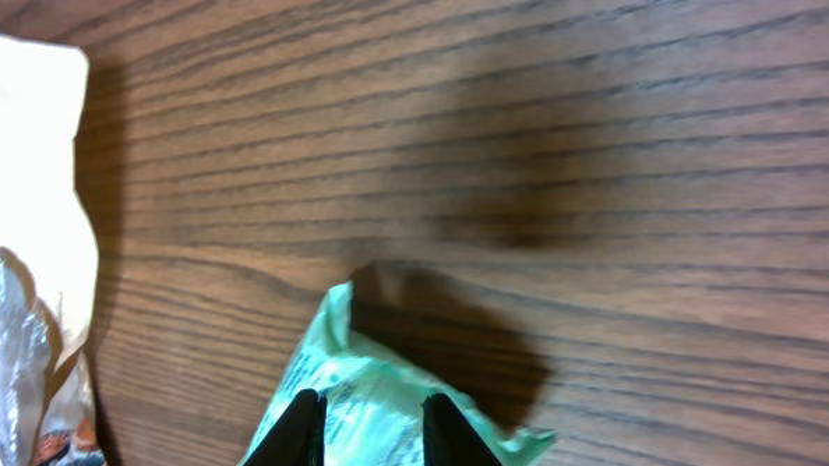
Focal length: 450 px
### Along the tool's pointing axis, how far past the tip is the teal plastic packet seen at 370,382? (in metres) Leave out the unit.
0.023

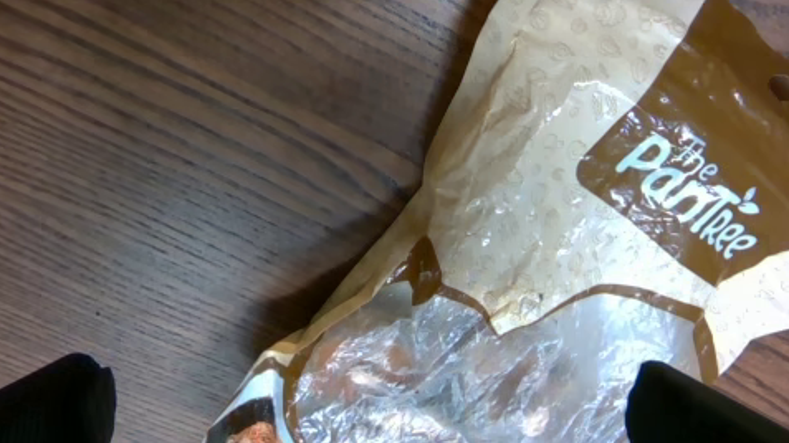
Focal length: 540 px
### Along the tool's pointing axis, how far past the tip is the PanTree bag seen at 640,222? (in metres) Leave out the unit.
0.058

